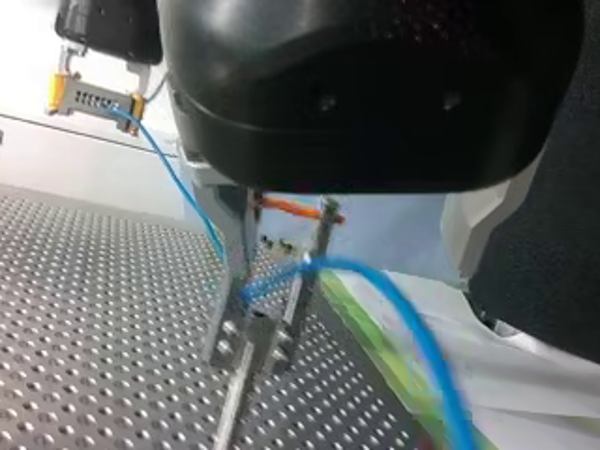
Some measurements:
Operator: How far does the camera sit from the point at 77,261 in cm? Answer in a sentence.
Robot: The camera depth at the point at 77,261 is 54.9 cm.
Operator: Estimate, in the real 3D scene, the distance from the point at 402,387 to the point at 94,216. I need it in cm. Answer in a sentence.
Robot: A string stretched from the point at 402,387 to the point at 94,216 would measure 45.1 cm.
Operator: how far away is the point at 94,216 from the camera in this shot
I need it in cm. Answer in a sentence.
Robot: From the look of it, the point at 94,216 is 72.4 cm from the camera.
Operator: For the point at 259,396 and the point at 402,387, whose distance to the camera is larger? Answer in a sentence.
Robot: Of the point at 259,396 and the point at 402,387, the more distant from the viewpoint is the point at 402,387.
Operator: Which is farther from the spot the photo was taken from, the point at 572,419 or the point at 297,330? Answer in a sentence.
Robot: Ranking the point at 572,419 and the point at 297,330 by depth, the farther comes out as the point at 572,419.
